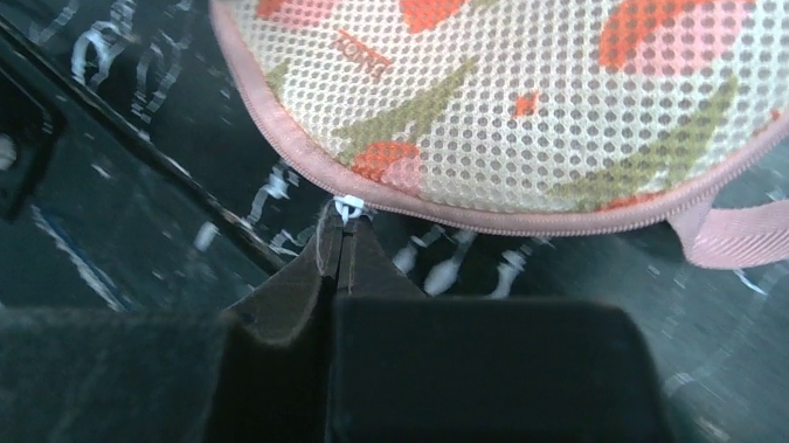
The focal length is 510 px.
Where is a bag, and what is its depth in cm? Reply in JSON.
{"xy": [526, 54], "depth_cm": 12.2}
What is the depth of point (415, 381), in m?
0.03
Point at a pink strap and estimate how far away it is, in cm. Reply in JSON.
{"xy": [733, 239], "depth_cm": 15.2}
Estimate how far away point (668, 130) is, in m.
0.11
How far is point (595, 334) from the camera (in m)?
0.03
